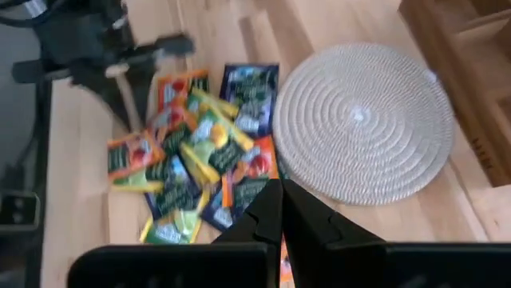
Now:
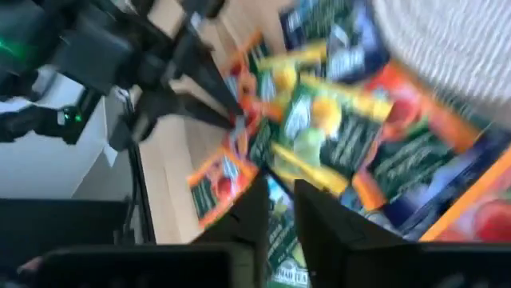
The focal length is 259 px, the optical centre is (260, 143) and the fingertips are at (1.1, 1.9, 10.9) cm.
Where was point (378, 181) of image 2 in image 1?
[235, 193]
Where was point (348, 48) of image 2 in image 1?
[252, 117]
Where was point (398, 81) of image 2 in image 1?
[268, 149]
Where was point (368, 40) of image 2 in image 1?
[265, 120]
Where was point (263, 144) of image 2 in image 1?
[175, 140]
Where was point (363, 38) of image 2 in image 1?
[263, 117]
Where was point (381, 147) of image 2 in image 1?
[244, 178]
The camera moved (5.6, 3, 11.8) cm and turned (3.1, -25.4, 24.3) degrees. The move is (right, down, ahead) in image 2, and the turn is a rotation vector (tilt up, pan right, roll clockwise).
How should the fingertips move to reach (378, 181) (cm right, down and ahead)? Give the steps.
In image 1: (235, 193)
Lens distortion: small
With the camera's turn undone = (235, 193) rotated by (-3.1, 25.4, -24.3) degrees = (380, 193)
Parallax in y = 193 - 181 = 12 px
Pixels from centre = 193 - 143 = 50 px
Depth = (focal length × move down - pixels from centre × move ahead) / parallax = (259 × 3 - 50 × 11.8) / 12 = (777 - 590) / 12 = 187 / 12 = 15.6 cm
Right of the camera = (x - centre x) × depth / focal length = (378 - 260) × 15.6 / 259 = 7.1 cm
Down from the camera = (y - centre y) × depth / focal length = (181 - 143) × 15.6 / 259 = 2.3 cm
From the fingertips = (right, down, depth) - fingertips = (7.1, 2.3, 15.6) - (1.1, 1.9, 10.9) = (6.0, 0.4, 4.7) cm
Is that point where the fingertips would close? no
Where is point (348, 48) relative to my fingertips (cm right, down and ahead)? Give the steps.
In image 1: (252, 117)
Lens distortion: small
With the camera's turn undone = (252, 117) rotated by (-3.1, 25.4, -24.3) degrees = (361, 110)
Parallax in y = 110 - 48 = 62 px
Pixels from centre = 110 - 143 = -33 px
Depth = (focal length × move down - pixels from centre × move ahead) / parallax = (259 × 3 - (-33) × 11.8) / 62 = (777 - (-389.4)) / 62 = 1166.4 / 62 = 18.8 cm
Right of the camera = (x - centre x) × depth / focal length = (348 - 260) × 18.8 / 259 = 6.4 cm
Down from the camera = (y - centre y) × depth / focal length = (48 - 143) × 18.8 / 259 = -6.9 cm
From the fingertips = (right, down, depth) - fingertips = (6.4, -6.9, 18.8) - (1.1, 1.9, 10.9) = (5.3, -8.8, 7.9) cm
Is that point where the fingertips would close? no
